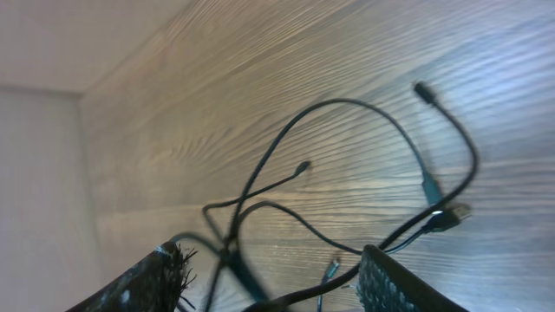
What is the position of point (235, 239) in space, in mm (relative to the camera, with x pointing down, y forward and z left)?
(148, 490, 69)

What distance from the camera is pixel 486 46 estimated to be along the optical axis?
265 millimetres

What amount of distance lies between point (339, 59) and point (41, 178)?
0.89 m

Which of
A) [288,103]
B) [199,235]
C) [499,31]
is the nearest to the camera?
[499,31]

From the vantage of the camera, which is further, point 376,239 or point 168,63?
point 168,63

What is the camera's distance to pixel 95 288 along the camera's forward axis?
2.798 feet

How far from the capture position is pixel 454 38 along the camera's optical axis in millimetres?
281

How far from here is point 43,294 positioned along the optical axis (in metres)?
0.76

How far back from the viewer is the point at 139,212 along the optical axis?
69.2 centimetres

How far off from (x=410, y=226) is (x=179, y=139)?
44.6cm

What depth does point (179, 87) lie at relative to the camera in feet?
1.84

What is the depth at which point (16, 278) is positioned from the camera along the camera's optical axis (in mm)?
722

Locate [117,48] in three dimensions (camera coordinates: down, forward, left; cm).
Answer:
(-25.1, 66.0, 37.2)

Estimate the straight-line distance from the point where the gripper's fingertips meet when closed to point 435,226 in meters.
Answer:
0.27

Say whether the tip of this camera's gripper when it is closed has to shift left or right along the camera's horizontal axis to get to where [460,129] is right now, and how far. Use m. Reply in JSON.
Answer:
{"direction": "right", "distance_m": 0.187}

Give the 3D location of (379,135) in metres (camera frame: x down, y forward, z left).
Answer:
(-0.022, 0.331, -0.123)

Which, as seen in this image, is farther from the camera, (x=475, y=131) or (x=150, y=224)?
(x=150, y=224)

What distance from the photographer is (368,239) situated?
0.35 metres

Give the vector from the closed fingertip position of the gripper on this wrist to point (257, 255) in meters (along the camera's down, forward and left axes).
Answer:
(0.130, 0.366, 0.028)

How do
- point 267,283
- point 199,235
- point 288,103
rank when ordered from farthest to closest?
point 199,235 → point 267,283 → point 288,103

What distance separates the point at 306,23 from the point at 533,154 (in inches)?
11.43

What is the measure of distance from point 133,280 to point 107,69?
83.7cm

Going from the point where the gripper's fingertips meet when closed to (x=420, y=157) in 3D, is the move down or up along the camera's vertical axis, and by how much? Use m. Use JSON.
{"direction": "up", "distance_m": 0.032}

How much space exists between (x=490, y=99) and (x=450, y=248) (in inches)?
6.12

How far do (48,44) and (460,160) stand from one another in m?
0.80

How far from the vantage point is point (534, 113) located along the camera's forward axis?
0.25 metres
